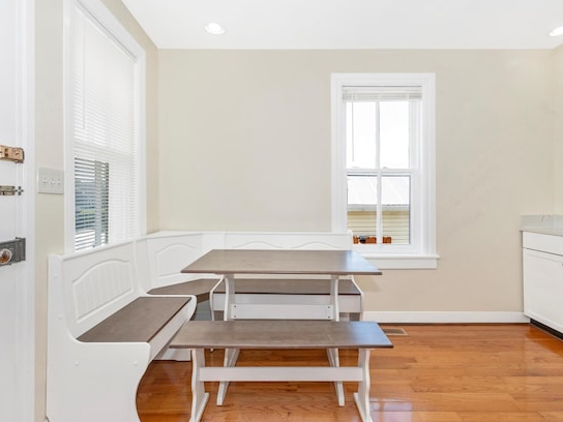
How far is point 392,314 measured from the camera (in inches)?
124

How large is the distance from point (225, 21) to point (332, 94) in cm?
115

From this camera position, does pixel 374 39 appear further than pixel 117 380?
Yes

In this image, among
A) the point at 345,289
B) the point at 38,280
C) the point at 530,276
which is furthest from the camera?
the point at 530,276

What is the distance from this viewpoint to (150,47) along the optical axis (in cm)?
295

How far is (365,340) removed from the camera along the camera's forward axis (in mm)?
1632

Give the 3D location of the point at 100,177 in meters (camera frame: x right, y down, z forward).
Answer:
(-1.26, -0.23, 2.25)

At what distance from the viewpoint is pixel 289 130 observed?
3142mm

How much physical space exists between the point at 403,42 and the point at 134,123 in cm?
253

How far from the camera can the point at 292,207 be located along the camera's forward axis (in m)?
3.16

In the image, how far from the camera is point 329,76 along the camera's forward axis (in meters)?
3.14

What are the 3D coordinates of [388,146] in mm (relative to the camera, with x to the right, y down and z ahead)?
(1087, -657, 3304)

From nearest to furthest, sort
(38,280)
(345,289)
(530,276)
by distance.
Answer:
(38,280) → (345,289) → (530,276)

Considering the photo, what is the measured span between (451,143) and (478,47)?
3.05 ft

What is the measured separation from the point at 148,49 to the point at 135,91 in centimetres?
48

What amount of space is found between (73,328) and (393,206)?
9.35 ft

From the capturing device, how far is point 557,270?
2.76 m

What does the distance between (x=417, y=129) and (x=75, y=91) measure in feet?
9.55

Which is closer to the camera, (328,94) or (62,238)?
(62,238)

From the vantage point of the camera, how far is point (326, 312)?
7.48 ft

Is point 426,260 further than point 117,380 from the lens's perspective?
Yes

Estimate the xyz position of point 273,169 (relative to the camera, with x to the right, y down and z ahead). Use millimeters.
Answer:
(-76, -407, 3150)

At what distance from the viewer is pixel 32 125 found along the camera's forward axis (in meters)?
1.51
